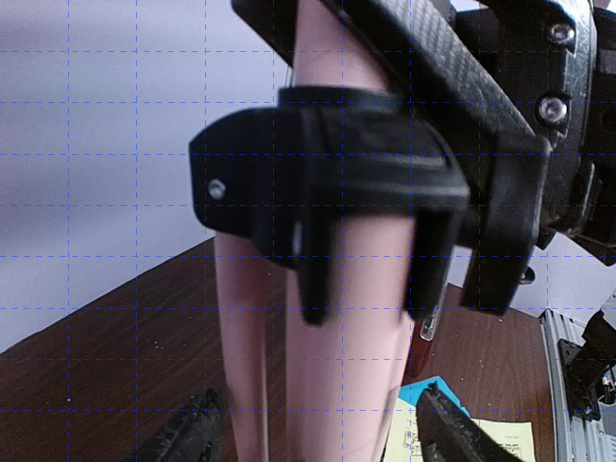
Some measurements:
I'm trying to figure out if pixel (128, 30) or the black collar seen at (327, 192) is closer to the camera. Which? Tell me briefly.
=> Pretty sure it's the black collar seen at (327, 192).
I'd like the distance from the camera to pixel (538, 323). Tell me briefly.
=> Maybe 561 millimeters.
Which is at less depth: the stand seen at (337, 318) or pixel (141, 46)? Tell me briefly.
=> The nearer one is the stand seen at (337, 318).
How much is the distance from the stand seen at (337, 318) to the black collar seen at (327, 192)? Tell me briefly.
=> I'd say 21 millimeters.
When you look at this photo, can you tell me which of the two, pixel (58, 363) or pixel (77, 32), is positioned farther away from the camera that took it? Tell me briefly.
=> Pixel (58, 363) is deeper.
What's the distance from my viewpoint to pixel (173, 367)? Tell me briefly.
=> Close to 356 millimeters.
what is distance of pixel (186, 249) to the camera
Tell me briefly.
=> The camera is 593 millimeters from pixel (186, 249).
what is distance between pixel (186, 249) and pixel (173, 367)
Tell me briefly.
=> Estimated: 285 millimeters.
